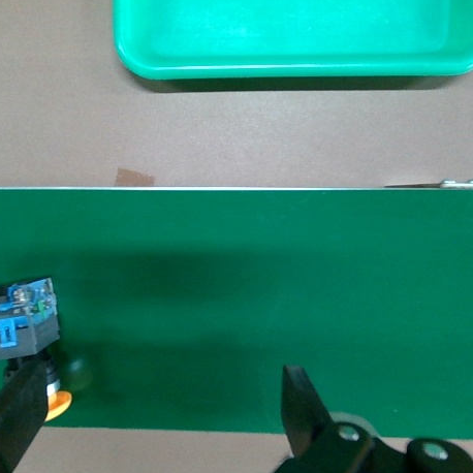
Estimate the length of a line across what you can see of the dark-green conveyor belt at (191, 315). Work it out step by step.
True span: about 14.5 cm
Opposite edges: (191, 430), (192, 191)
Apparent span = sqrt((192 - 191)^2 + (430 - 191)^2) = 239 px
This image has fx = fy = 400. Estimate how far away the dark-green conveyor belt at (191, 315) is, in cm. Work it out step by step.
Distance from the camera = focal length * true span / apparent span = 400 * 14.5 / 239 = 24.3 cm
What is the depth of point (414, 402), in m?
0.24
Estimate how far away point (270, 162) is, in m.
0.30
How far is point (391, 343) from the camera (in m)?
0.23
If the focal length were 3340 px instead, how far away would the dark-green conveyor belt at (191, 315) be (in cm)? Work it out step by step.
Distance from the camera = focal length * true span / apparent span = 3340 * 14.5 / 239 = 202.6 cm
